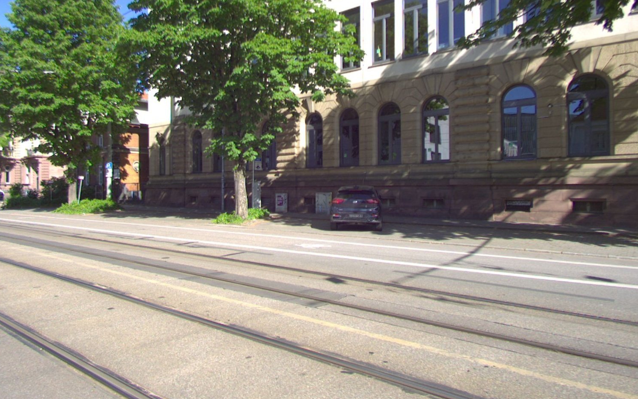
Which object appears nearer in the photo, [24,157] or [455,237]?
[455,237]

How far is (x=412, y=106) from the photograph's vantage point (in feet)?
64.8

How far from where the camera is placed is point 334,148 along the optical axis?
73.0ft

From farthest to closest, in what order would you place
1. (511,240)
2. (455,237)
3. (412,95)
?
(412,95) → (455,237) → (511,240)

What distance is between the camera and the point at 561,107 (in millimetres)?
16514

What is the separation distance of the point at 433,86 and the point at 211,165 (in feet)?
50.6

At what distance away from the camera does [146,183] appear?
129ft

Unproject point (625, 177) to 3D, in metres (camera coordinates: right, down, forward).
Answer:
(10.26, -0.75, 15.28)

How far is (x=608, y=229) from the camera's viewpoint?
14427 mm

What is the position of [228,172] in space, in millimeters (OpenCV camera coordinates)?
(-5826, -1632, 26852)

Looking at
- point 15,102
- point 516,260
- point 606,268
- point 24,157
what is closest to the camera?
point 606,268

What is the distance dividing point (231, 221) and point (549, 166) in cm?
1252

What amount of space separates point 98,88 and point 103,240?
19097mm

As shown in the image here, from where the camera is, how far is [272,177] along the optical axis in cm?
2463

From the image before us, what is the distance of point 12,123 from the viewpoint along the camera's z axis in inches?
1047

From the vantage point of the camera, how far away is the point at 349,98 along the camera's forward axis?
18503 mm

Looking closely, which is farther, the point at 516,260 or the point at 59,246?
the point at 59,246

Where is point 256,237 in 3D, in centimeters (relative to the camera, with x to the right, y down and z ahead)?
(-196, 113, 1317)

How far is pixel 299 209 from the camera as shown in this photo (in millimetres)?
23290

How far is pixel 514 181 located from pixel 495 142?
1.71 metres

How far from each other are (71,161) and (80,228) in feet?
45.0

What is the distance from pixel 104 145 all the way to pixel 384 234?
32453 millimetres

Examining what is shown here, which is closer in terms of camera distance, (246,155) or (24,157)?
(246,155)
